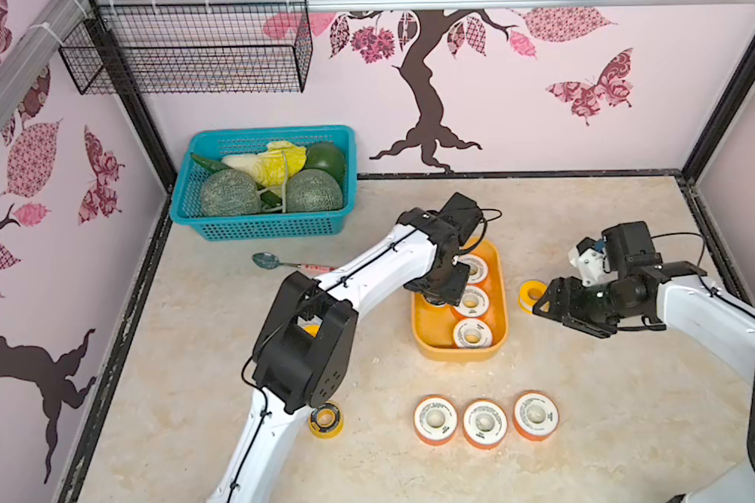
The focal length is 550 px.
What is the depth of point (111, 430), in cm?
87.8
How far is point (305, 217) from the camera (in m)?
1.063
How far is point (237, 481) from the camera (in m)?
0.629
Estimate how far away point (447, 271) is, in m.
0.832
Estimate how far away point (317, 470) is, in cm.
84.4
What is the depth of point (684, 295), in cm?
62.2
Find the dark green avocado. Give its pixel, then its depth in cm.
(319, 155), 114.9 cm
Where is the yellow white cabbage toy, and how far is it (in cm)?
(273, 167), 112.8 cm
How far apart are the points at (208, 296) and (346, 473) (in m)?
0.430
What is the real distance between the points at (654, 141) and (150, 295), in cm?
110.2
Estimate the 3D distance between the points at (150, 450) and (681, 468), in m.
0.828
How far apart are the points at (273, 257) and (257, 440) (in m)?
0.508
